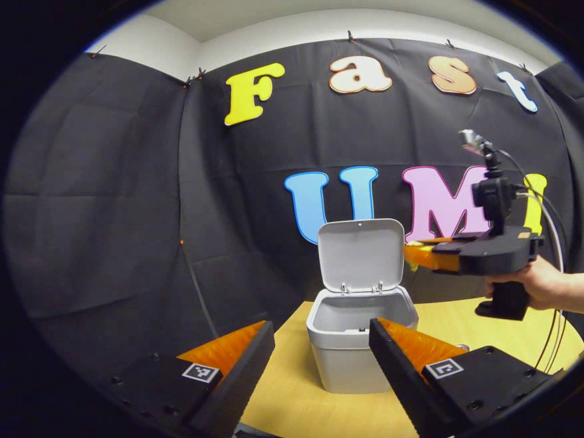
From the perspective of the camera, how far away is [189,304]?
77.2 centimetres

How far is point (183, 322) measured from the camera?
2.363ft

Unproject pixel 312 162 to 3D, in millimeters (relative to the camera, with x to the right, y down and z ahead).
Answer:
(70, -231, 737)

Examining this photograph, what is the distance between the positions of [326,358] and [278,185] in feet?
2.179

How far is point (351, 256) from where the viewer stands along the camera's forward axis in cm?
47.1

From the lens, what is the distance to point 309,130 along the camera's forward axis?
28.33 inches

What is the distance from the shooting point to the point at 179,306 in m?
0.733

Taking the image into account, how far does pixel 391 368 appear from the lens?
77 mm

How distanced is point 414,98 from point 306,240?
73.9 centimetres

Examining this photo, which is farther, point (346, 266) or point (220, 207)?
point (220, 207)

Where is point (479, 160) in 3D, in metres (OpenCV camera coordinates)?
(0.637, -0.242, 0.496)

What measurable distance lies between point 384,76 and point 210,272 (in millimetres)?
1148

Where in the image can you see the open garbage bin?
[357, 341]

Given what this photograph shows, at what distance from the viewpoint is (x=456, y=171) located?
544 millimetres

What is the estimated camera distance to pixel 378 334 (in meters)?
0.109

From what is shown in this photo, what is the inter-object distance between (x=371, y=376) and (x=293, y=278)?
23.01 inches

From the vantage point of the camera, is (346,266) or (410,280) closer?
(346,266)
